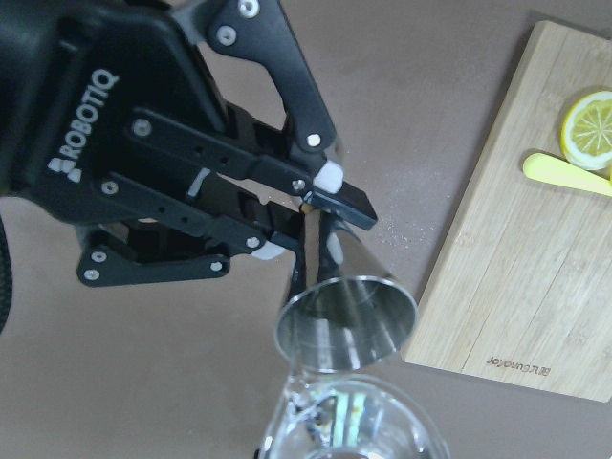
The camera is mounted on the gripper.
Q1. What is the distance between the camera and the spot at [393, 305] in metres?
A1. 0.158 metres

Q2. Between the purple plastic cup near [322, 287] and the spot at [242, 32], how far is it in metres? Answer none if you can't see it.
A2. none

Q3. How far is the spot at [491, 23] from where the picture was taken in metres?
A3. 0.352 metres

